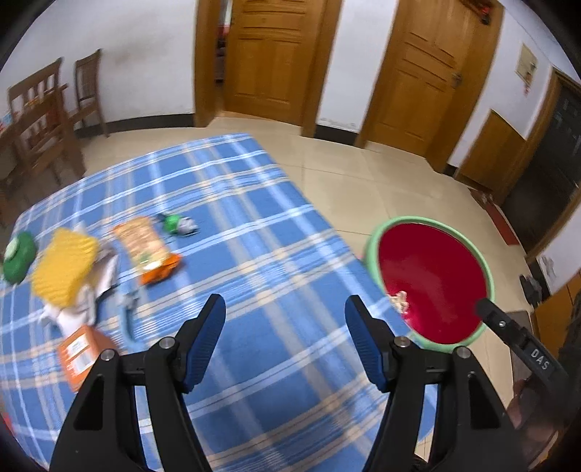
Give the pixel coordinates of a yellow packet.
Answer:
(64, 267)

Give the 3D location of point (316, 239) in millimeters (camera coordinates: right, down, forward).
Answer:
(33, -1, 255)

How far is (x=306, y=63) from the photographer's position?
1309 mm

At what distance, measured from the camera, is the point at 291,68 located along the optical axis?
1382mm

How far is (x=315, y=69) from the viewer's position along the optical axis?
1.24 metres

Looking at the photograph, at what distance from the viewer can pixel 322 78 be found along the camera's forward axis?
1253mm

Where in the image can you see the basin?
(488, 276)

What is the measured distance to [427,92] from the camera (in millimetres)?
1350

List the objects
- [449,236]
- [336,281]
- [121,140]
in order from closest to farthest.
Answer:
[336,281], [449,236], [121,140]

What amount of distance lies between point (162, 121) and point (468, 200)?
284.1 cm

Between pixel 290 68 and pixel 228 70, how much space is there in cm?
57.5

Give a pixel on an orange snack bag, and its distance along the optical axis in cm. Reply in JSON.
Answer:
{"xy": [147, 249], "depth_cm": 19.1}

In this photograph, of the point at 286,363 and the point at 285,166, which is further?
the point at 285,166

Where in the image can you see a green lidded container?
(18, 258)

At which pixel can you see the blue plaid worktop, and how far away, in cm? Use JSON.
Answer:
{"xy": [254, 225], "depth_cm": 25.5}

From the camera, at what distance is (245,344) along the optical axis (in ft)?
0.56

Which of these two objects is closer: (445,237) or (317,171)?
(445,237)

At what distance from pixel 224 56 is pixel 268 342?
7.392 ft

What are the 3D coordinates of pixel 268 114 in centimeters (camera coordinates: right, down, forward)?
(-17.4, -110.9, 174.8)

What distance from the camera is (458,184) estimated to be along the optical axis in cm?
171.2

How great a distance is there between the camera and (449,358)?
0.203 ft

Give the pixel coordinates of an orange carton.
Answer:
(82, 354)

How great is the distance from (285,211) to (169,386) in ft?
0.80
